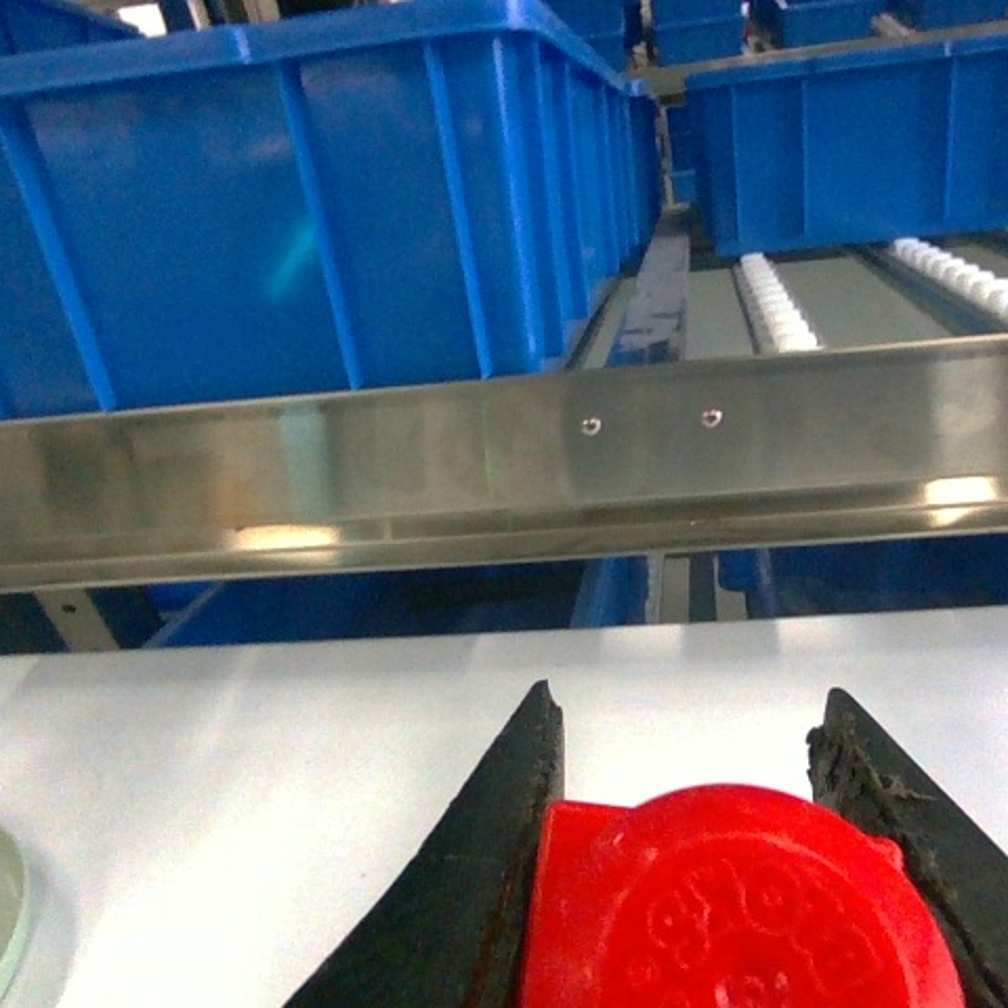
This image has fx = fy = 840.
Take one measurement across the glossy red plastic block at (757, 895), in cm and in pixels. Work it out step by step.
Real span ~ 3.3 cm
Edges: (532, 895), (920, 895)
Span in pixels = 920 - 532 = 388 px
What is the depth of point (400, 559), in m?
0.444
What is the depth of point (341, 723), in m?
0.474
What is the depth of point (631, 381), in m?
0.383
